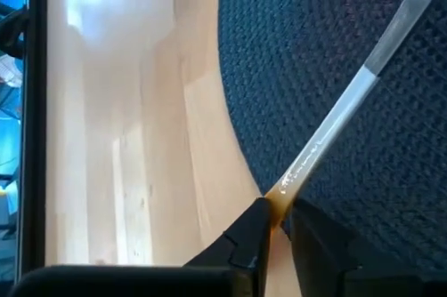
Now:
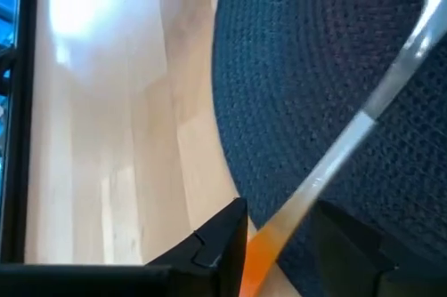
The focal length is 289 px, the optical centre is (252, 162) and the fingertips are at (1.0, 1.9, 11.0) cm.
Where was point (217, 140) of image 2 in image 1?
[223, 98]
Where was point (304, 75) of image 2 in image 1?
[313, 27]
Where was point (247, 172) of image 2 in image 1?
[251, 130]
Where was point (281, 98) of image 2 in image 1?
[288, 52]
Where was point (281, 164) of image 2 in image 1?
[285, 122]
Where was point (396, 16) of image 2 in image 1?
out of view
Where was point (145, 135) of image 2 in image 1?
[153, 95]
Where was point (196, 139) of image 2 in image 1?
[202, 98]
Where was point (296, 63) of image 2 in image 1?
[305, 15]
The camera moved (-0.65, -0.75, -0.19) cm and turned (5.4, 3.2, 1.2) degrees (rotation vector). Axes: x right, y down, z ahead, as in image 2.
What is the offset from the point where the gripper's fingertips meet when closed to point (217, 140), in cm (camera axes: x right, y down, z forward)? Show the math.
Same point in image 1: (223, 98)
Lens distortion: small
Corrected for the turn = (223, 98) rotated by (-5.4, -3.2, -1.2) degrees = (206, 126)
Shift in y = 126 - 140 = -14 px
Pixels from centre = 126 - 162 = -36 px
Depth = (focal length * move down - pixels from centre * move ahead) / shift = (289 * (-0.75) - (-36) * (-0.19)) / (-14) = (-216.75 - 6.84) / (-14) = -223.59 / (-14) = 16.0 cm
Right of the camera = (x - centre x) * depth / focal length = (217 - 252) * 16.0 / 289 = -1.9 cm
Down from the camera = (y - centre y) * depth / focal length = (140 - 162) * 16.0 / 289 = -1.2 cm
Offset = (right, down, depth) - fingertips = (-1.9, -1.2, 16.0) - (1.0, 1.9, 11.0) = (-2.9, -3.1, 5.0) cm
If I closed now, would that point be between the fingertips? no
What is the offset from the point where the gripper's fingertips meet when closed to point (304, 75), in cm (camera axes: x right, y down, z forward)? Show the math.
Same point in image 1: (313, 27)
Lens distortion: small
Corrected for the turn = (313, 27) rotated by (-5.4, -3.2, -1.2) degrees = (292, 59)
Shift in y = 59 - 75 = -16 px
Pixels from centre = 59 - 162 = -103 px
Depth = (focal length * move down - pixels from centre * move ahead) / shift = (289 * (-0.75) - (-103) * (-0.19)) / (-16) = (-216.75 - 19.57) / (-16) = -236.32 / (-16) = 14.8 cm
Right of the camera = (x - centre x) * depth / focal length = (304 - 252) * 14.8 / 289 = 2.7 cm
Down from the camera = (y - centre y) * depth / focal length = (75 - 162) * 14.8 / 289 = -4.5 cm
Offset = (right, down, depth) - fingertips = (2.7, -4.5, 14.8) - (1.0, 1.9, 11.0) = (1.7, -6.4, 3.8) cm
If I closed now, would that point be between the fingertips? no
